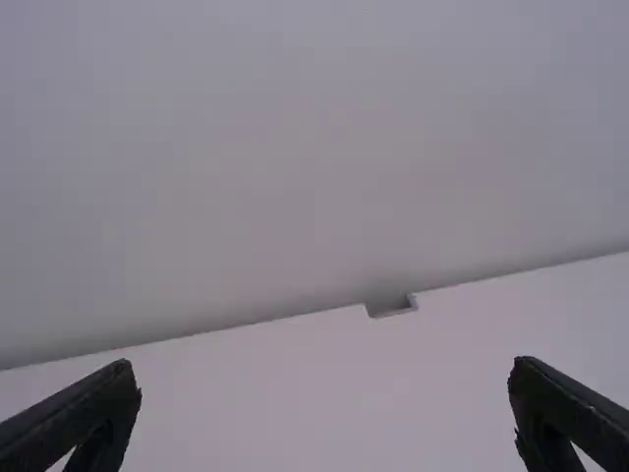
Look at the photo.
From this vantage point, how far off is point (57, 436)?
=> It's about 6.7 cm away.
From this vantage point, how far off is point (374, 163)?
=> It's about 44.0 cm away.
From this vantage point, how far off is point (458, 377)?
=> It's about 41.6 cm away.
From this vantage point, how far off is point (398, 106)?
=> It's about 40.9 cm away.
